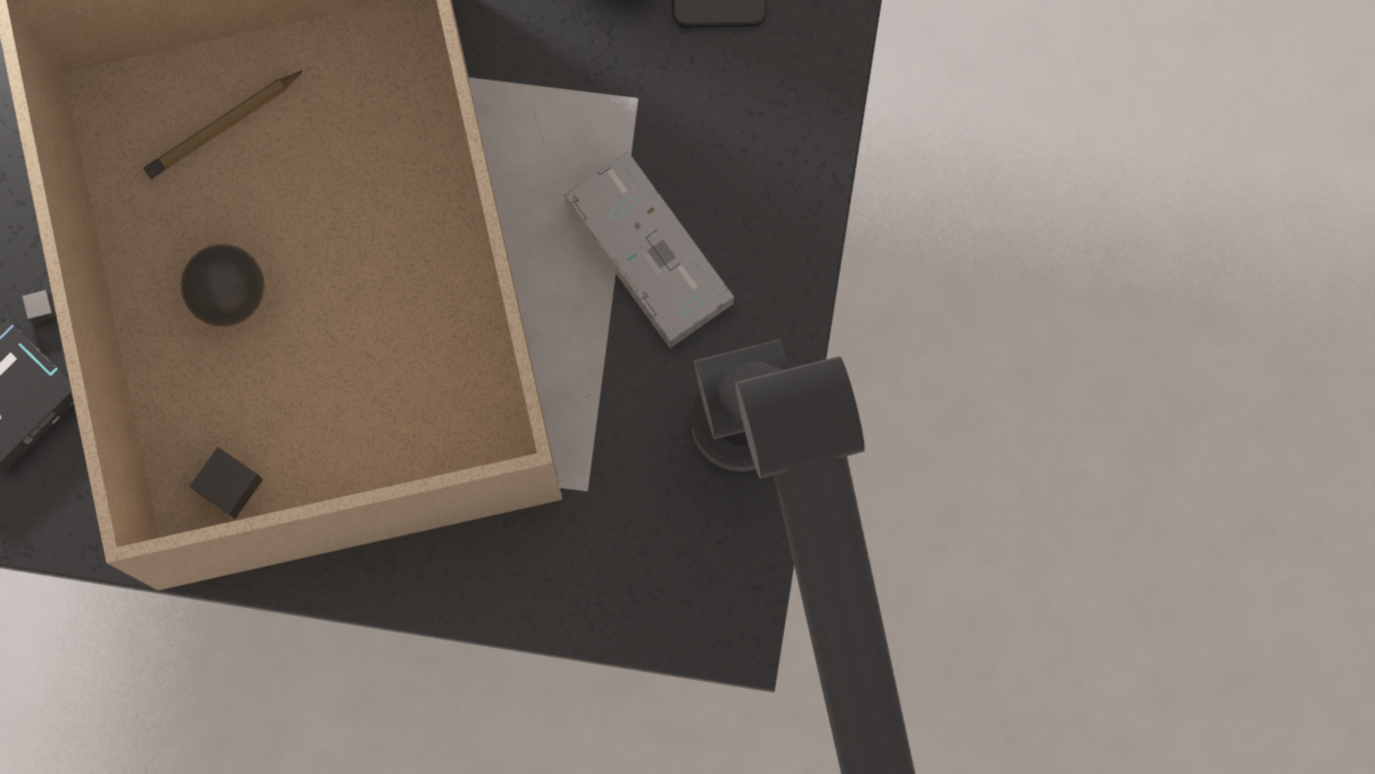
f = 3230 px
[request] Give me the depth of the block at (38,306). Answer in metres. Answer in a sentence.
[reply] In camera coordinates, the block at (38,306) has a depth of 2.35 m.
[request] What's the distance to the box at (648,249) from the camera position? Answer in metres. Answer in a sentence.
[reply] The box at (648,249) appears at a camera distance of 2.34 m.
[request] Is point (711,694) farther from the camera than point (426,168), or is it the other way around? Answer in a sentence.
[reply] Of the pair point (711,694) and point (426,168), the one farther out is point (711,694).
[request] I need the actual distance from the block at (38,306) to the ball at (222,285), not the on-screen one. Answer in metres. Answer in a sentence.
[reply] The actual distance between the block at (38,306) and the ball at (222,285) is close to 0.15 m.
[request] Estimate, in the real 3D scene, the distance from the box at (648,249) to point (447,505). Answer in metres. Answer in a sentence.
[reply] Point (447,505) lies at a distance from the box at (648,249) of about 0.25 m.
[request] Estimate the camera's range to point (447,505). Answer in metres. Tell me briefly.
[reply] Along the camera's viewing axis, point (447,505) is 2.23 m out.
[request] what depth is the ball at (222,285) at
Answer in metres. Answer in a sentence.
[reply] In this image, the depth of the ball at (222,285) is roughly 2.31 m.
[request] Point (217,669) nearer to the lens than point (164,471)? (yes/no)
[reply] No.
